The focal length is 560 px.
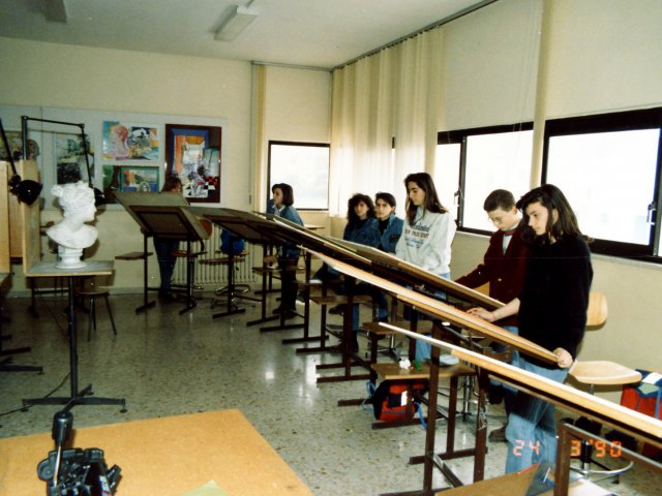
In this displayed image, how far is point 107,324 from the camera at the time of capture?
5695 mm

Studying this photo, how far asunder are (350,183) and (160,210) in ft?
9.75

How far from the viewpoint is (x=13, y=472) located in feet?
4.50

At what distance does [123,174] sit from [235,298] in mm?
2191

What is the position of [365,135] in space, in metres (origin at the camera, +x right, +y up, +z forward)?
(0.44, 1.42, 7.03)

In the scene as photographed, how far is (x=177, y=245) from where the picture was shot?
710 cm

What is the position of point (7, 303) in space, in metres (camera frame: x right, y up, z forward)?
(-3.80, -0.65, 6.54)

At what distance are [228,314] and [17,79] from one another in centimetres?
388

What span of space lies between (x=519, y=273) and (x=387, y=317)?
2082 mm

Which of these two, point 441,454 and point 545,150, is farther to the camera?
point 545,150

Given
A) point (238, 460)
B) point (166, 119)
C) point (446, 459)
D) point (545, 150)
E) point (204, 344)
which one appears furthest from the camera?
point (166, 119)

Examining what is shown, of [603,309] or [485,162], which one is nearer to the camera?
[603,309]

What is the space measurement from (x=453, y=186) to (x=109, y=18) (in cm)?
393

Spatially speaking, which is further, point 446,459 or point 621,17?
point 621,17

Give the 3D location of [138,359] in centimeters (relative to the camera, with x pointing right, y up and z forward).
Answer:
(-160, -92, 463)

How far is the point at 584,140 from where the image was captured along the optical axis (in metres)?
3.96

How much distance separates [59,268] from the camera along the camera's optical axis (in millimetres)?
3367

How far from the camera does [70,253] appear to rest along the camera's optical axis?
11.4ft

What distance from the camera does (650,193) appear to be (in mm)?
3516

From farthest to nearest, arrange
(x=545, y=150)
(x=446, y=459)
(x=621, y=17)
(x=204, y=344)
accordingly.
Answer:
1. (x=204, y=344)
2. (x=545, y=150)
3. (x=621, y=17)
4. (x=446, y=459)

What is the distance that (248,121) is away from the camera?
7812 mm

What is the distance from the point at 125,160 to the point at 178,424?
6.24 m

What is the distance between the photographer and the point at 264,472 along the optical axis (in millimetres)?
1395
